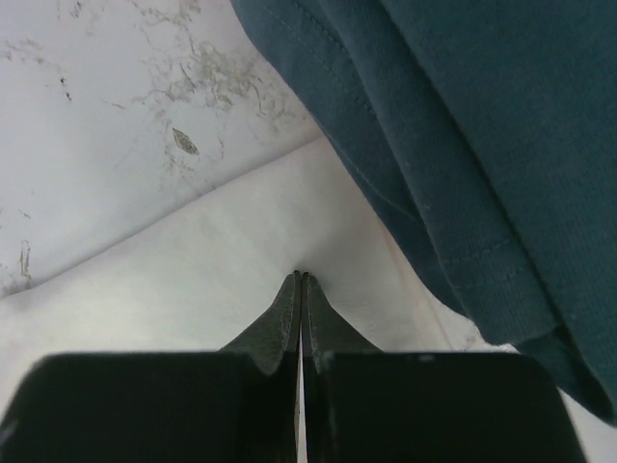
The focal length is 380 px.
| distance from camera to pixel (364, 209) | 14.2 centimeters |
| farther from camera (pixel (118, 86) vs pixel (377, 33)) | pixel (118, 86) |
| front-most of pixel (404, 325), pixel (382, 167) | pixel (382, 167) |
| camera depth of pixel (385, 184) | 9.2 centimeters |
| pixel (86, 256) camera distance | 17.1 centimeters |
